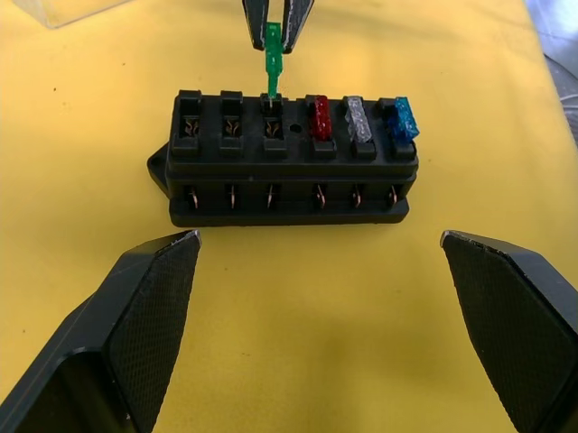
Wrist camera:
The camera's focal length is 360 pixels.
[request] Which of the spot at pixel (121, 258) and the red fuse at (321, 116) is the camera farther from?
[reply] the red fuse at (321, 116)
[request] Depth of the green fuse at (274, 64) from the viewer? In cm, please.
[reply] 12.5 cm
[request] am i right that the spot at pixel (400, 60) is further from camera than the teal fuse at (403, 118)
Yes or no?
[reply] yes
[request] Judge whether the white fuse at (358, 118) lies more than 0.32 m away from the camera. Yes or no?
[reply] no
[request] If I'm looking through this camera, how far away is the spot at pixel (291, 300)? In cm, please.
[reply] 12.6 cm
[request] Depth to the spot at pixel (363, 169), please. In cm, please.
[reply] 13.1 cm
